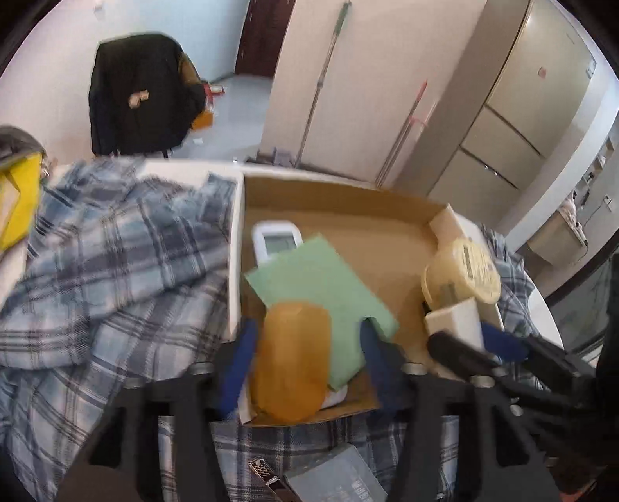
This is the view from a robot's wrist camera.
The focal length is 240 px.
Okay, how far behind the surface at column 227, row 389 does the surface at column 212, row 171 sit?
[a] 0.185 meters
[b] 0.117 meters
Answer: [a]
Okay, how far behind the surface at column 211, row 373 does the surface at column 130, row 322 sit?
[a] 0.215 meters
[b] 0.062 meters
[c] 0.116 meters
[d] 0.400 meters
Answer: [b]
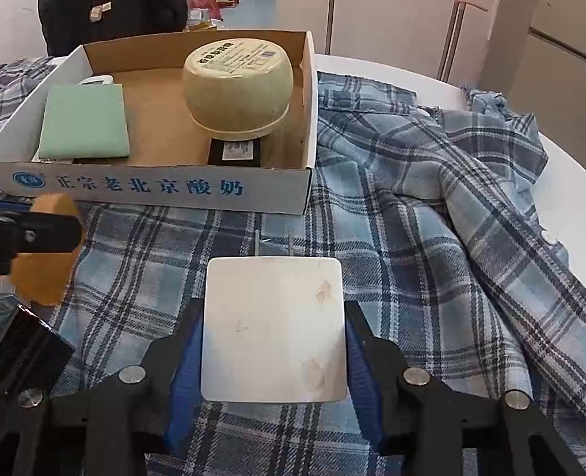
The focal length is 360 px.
Okay, how far behind the surface at column 12, row 227 does the surface at column 149, row 175 sit?
[a] 0.193 meters
[b] 0.400 meters
[c] 0.832 meters
[d] 0.093 meters
Answer: [d]
Okay, how far behind the surface at column 263, row 419 does the surface at column 440, row 24 sit?
[a] 1.986 meters
[b] 0.521 meters
[c] 1.018 meters
Answer: [c]
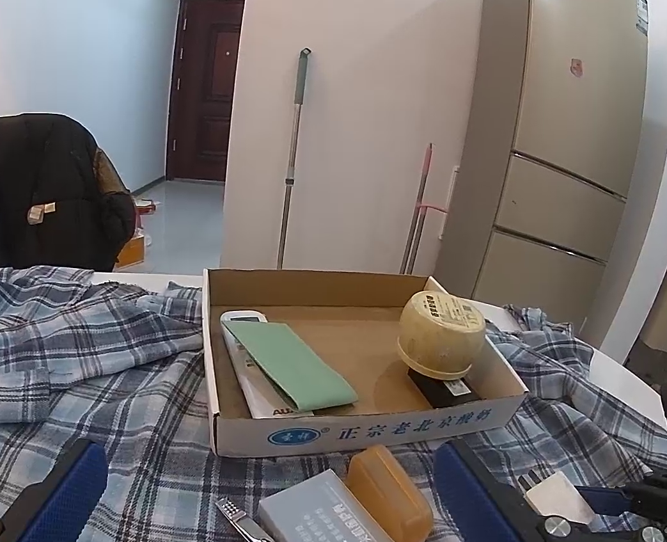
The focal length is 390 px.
Okay, how far behind the surface at column 151, row 244 does the surface at column 135, row 58 sit?
[a] 0.257 meters
[b] 0.365 meters
Answer: [b]
Okay, how far behind the surface at column 81, row 339 does the surface at column 282, row 166 sit?
[a] 1.289 meters
[b] 2.376 meters
[c] 4.381 meters
Answer: [a]
